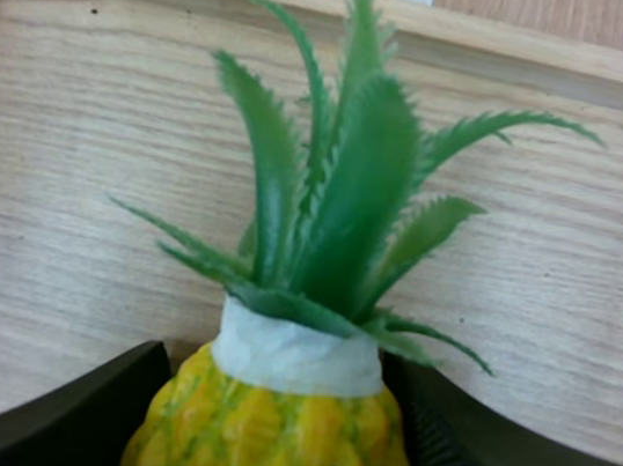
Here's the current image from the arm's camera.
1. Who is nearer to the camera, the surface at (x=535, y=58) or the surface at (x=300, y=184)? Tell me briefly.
Closer: the surface at (x=300, y=184)
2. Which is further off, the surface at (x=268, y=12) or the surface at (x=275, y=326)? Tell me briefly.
The surface at (x=268, y=12).
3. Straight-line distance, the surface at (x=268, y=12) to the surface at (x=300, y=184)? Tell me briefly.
Best guess: 67 millimeters.
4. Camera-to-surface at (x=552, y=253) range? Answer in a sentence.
The depth is 125 millimeters.
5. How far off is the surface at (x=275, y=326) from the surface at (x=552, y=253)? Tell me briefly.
approx 88 millimeters
